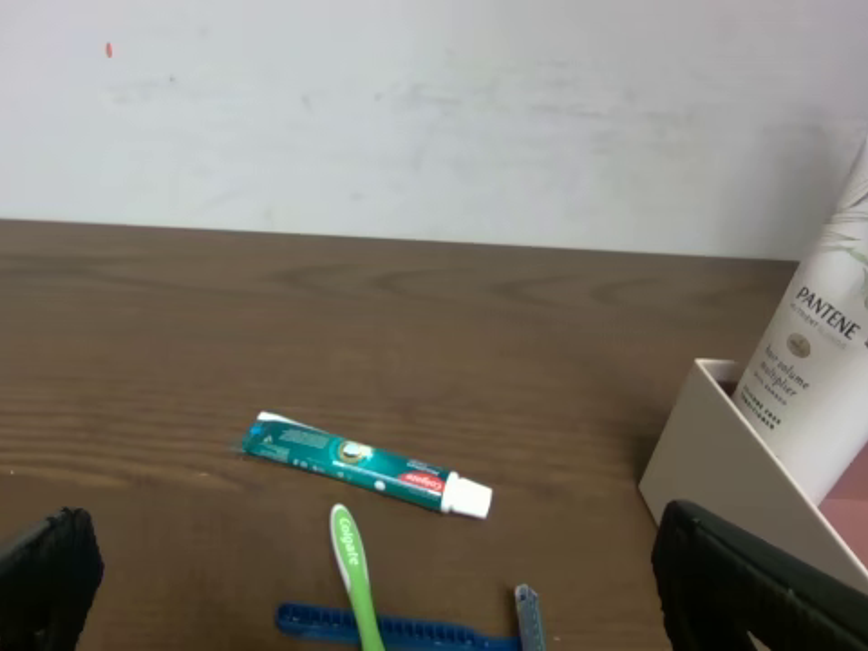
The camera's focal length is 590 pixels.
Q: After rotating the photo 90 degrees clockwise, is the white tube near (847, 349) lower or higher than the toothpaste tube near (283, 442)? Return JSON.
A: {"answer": "lower"}
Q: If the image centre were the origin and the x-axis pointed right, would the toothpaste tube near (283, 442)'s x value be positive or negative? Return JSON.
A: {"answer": "negative"}
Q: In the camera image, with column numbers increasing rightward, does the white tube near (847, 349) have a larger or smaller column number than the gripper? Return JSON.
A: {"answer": "larger"}
